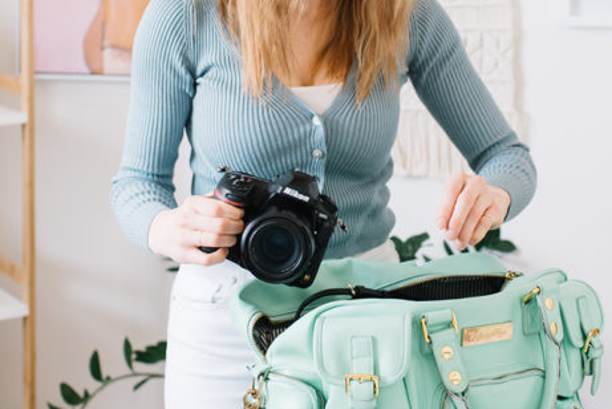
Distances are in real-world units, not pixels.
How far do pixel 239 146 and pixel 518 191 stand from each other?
38 cm

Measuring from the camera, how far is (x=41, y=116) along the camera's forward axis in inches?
98.0

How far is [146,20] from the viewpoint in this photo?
151cm

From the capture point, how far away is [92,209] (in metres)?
2.51

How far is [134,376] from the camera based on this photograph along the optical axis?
8.31 ft

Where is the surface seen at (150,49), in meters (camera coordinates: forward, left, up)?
(1.50, 0.20, 0.20)

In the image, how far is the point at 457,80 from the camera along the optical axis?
1.64 metres

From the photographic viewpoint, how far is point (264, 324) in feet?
3.97

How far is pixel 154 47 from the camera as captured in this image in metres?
1.50

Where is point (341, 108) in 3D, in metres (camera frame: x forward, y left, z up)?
(1.50, -0.05, 0.12)

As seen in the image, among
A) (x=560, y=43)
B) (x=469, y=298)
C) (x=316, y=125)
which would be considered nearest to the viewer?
(x=469, y=298)

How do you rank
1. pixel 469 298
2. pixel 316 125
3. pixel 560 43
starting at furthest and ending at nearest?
pixel 560 43, pixel 316 125, pixel 469 298

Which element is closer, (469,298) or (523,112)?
(469,298)

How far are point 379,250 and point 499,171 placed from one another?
197 millimetres

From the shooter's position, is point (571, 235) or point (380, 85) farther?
point (571, 235)

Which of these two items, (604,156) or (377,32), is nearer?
(377,32)

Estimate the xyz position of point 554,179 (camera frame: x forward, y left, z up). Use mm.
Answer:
(2335, -501, 50)

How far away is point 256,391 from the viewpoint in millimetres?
1155

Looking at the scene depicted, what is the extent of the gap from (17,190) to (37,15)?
0.39 m

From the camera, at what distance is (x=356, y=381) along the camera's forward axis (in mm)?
1067

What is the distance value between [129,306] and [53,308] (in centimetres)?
17

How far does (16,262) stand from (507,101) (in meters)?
1.09

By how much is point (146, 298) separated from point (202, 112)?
108cm
